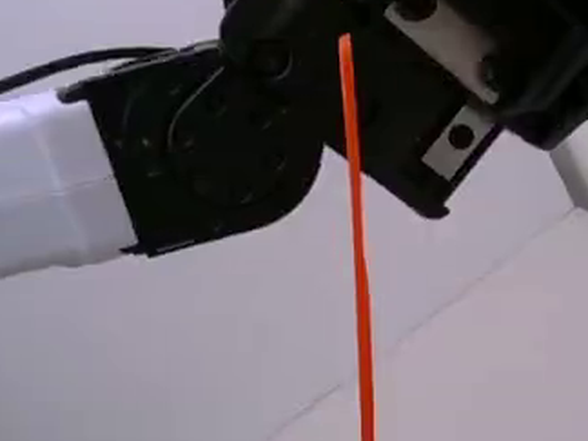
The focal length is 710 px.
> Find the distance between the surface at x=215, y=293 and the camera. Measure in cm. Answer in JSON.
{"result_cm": 83.0}
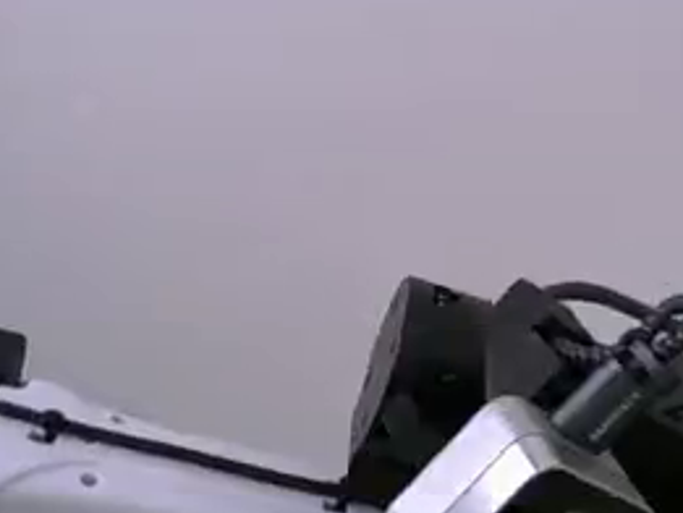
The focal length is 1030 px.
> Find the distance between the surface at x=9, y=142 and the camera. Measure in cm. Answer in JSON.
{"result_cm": 82.3}
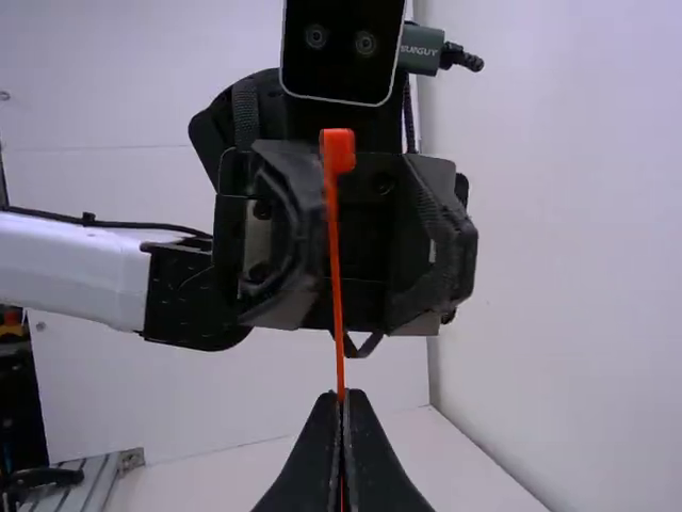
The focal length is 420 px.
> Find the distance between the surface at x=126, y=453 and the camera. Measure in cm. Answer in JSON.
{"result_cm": 79.4}
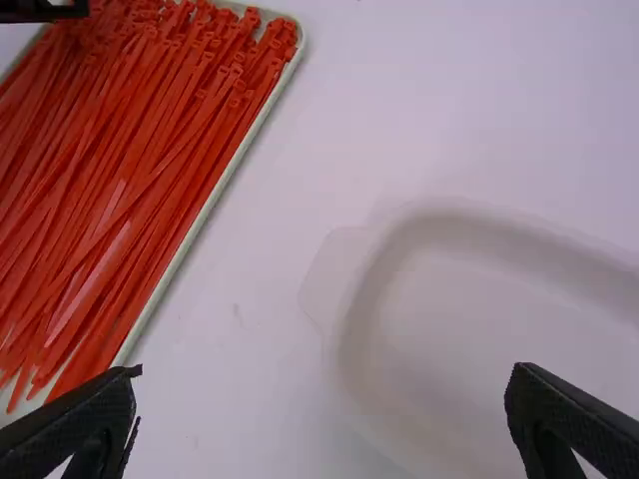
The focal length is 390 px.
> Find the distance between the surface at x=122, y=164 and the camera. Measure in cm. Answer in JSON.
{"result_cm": 30.3}
